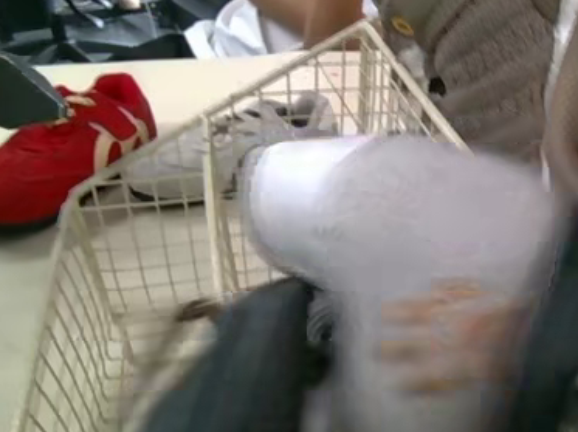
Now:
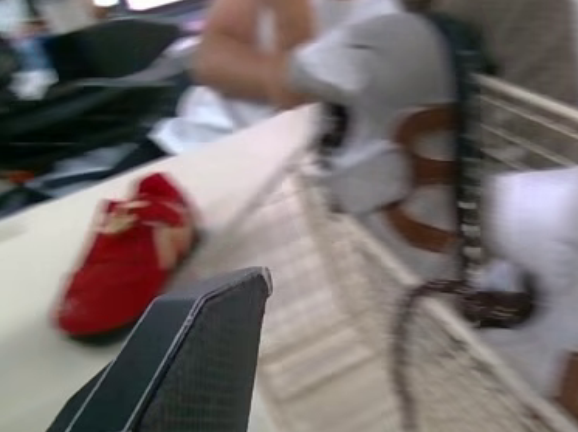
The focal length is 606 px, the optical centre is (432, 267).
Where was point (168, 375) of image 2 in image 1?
on the gripper
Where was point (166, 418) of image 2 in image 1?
on the gripper
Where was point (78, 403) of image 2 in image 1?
on the gripper
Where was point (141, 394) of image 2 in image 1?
on the gripper
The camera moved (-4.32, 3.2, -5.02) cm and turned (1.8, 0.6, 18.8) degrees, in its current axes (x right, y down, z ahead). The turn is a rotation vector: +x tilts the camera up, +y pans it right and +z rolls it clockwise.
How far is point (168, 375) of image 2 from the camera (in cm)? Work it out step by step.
Match in image 1: it moves with the camera, so can't triangulate
Estimated depth ≈ 6.6 cm
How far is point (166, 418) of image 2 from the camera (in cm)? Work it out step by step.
Match in image 1: it moves with the camera, so can't triangulate
Estimated depth ≈ 6.5 cm
